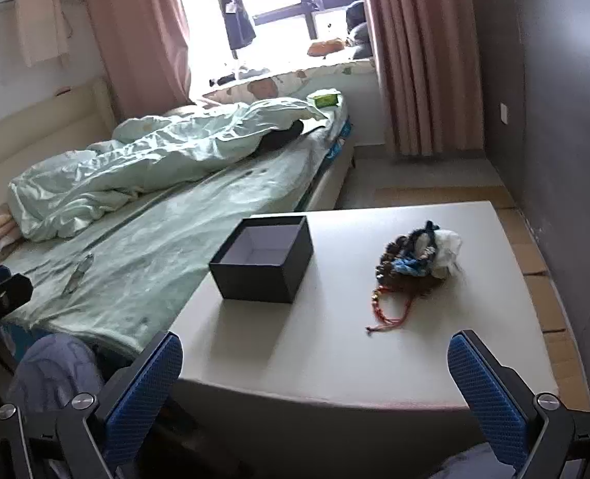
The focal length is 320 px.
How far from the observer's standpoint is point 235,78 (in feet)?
7.125

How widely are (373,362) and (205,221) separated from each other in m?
0.456

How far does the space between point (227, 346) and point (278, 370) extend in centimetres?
7.3

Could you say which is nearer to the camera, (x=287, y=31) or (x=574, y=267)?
(x=574, y=267)

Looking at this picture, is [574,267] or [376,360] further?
[574,267]

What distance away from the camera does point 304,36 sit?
235.4 cm

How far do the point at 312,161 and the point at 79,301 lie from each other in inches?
30.59

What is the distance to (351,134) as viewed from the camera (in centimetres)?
172.5

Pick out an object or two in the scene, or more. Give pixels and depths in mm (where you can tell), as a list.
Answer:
- white table (361, 342): 299 mm
- open dark box (264, 259)

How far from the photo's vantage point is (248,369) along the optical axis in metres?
0.300

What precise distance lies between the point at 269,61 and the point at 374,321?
247.4 cm

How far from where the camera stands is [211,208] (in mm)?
687

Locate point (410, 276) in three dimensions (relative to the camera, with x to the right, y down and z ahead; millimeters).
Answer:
(126, 41, 331)

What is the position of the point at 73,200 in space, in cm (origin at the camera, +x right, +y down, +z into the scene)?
(-79.1, -14.0, 92.8)

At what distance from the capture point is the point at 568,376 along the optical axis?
49.1 cm

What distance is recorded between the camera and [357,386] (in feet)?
0.837

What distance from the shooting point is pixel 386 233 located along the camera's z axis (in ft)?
1.480

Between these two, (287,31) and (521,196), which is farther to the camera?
(287,31)
